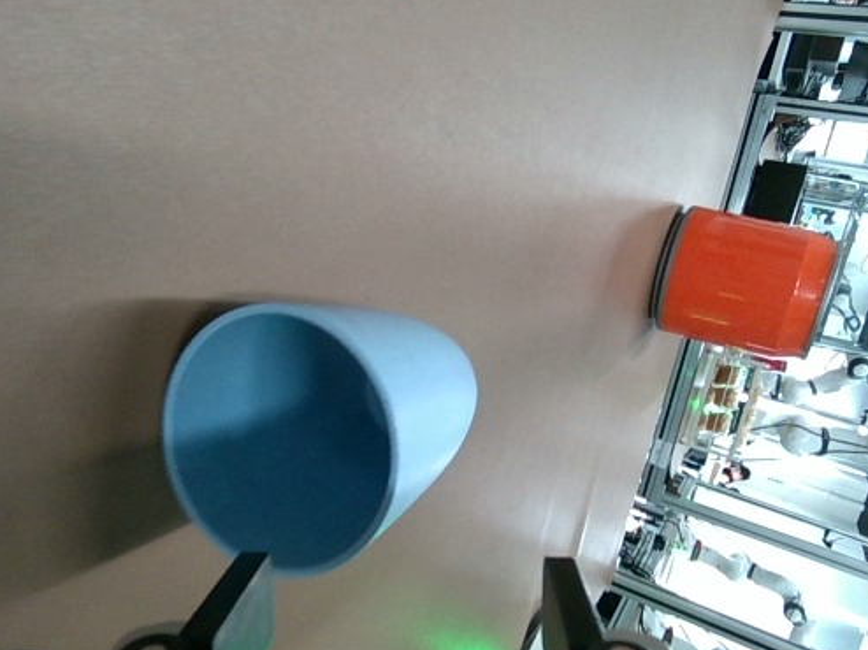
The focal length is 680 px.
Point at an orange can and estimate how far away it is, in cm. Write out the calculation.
Location: (744, 283)
Endpoints: (727, 345), (757, 220)
Size in the image = √((757 − 727)² + (345 − 220)²) = 129 px
Actual size ≈ 16.8 cm
Depth = focal length × actual size ÷ size in the image = 680 × 16.8 ÷ 129 = 88.6 cm
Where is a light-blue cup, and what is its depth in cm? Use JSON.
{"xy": [313, 417], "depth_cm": 26.2}
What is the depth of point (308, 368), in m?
0.256
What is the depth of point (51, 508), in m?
0.178
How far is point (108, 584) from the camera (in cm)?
20.2
